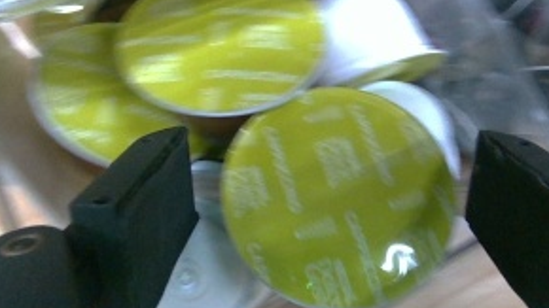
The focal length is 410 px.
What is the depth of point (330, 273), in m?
0.089
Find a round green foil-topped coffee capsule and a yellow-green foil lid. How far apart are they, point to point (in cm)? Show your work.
Round green foil-topped coffee capsule: at (93, 116), depth ~ 11.1 cm
Yellow-green foil lid: at (336, 188), depth ~ 9.4 cm
Gap across the image ~ 6.7 cm
Depth gap = 11.1 - 9.4 = 1.7 cm
Straight-line distance = sqrt(gap across the image**2 + depth gap**2) = sqrt(6.7**2 + 1.7**2) = 6.9 cm
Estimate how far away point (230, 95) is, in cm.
9.7
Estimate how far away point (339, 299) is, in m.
0.087
